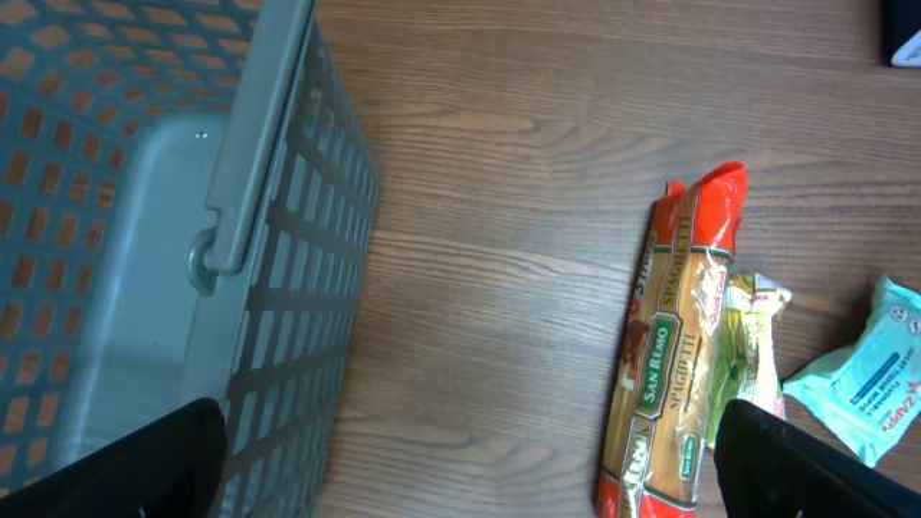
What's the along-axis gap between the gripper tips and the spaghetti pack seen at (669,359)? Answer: 20.5 centimeters
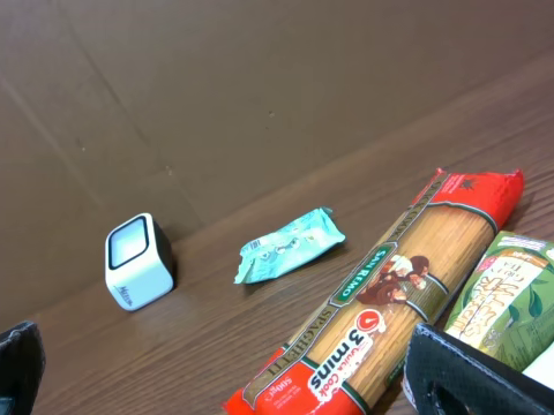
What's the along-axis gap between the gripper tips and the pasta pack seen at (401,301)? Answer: 14.9 centimeters
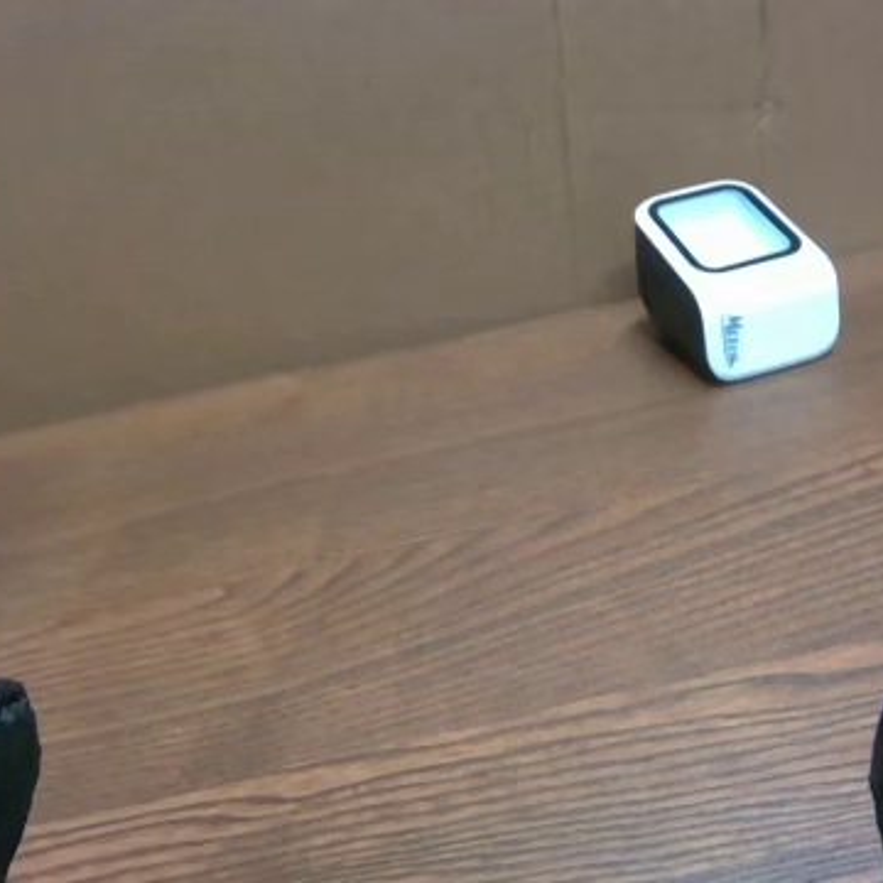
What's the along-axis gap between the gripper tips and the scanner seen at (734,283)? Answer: 38.6 centimeters
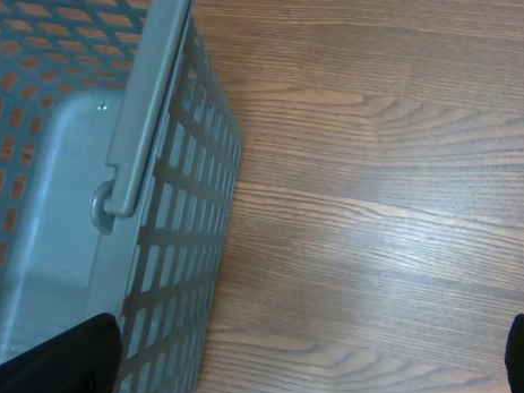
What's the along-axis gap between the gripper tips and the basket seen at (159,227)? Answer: 10.7 centimeters
